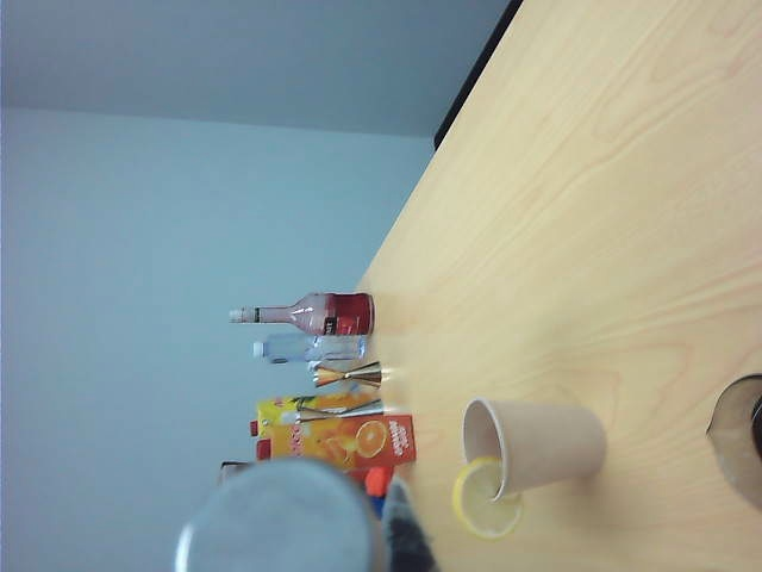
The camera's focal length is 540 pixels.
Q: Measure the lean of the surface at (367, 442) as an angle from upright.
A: 1 degree
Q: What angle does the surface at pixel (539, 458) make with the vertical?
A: 9 degrees
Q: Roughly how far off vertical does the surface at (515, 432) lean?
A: 7 degrees
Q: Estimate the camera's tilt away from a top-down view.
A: 75 degrees
